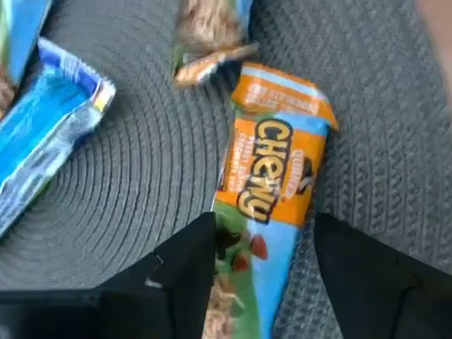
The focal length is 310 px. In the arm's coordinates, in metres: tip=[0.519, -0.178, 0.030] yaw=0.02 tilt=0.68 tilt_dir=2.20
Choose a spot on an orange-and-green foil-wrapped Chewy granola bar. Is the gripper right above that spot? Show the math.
Orange-and-green foil-wrapped Chewy granola bar: pixel (263, 188)
Where the gripper would land: (266, 225)
Gap right in the picture ≈ 0.002 m
Gap up in the picture ≈ 0.012 m
Picture right, in the arm's axes = (cos(yaw), sin(yaw)) = (cos(0.02), sin(0.02)) = (1.000, 0.020)
Picture up, in the arm's axes = (-sin(yaw), cos(yaw)) = (-0.020, 1.000)
Move = gap right · picture right + gap up · picture up = 0.002 · (1.000, 0.020) + 0.012 · (-0.020, 1.000) = (0.002, 0.012) m
New position = tip + move = (0.519, -0.178) + (0.002, 0.012) = (0.521, -0.166) m
Distance to move = √(0.002² + 0.012²) = 0.012 m
Lined up (within 0.02 m)? 0.012 < 0.02, so yes
